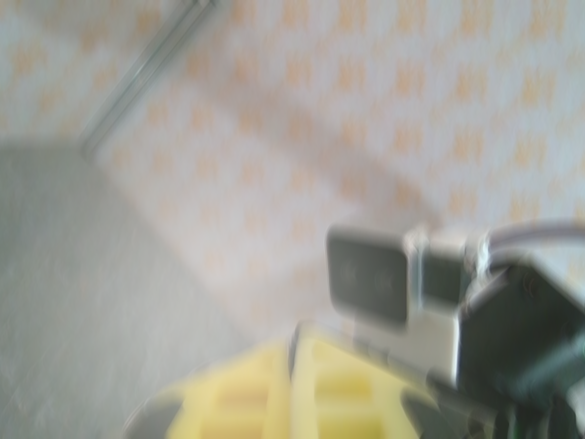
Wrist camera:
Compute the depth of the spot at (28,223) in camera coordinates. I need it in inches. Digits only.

19.7

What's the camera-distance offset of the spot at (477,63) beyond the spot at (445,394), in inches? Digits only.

15.8

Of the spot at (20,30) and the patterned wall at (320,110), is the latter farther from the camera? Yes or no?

Yes

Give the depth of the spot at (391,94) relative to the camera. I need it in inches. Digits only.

23.4

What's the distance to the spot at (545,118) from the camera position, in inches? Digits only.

21.7

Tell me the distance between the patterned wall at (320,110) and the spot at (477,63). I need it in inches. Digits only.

10.0

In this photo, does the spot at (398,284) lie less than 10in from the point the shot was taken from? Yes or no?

Yes

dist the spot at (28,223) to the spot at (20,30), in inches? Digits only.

9.8

